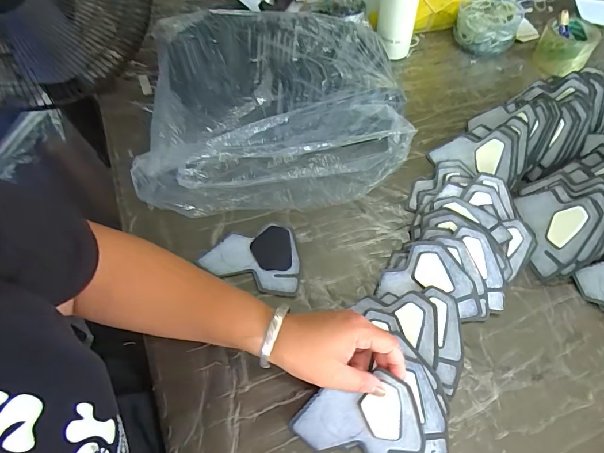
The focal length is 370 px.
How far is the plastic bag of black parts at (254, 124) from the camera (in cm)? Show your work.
Endpoints: (150, 126), (414, 128)
True span ≈ 36.7 cm
Span in the image = √((414 − 150)² + (128 − 126)²) = 264 px
Depth = focal length × true span ÷ span in the image = 370 × 36.7 ÷ 264 = 51.4 cm
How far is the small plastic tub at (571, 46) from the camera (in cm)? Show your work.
Endpoints: (579, 17), (545, 75)
True span ≈ 12.8 cm
Span in the image = √((579 − 545)² + (75 − 17)²) = 67 px
Depth = focal length × true span ÷ span in the image = 370 × 12.8 ÷ 67 = 70.7 cm
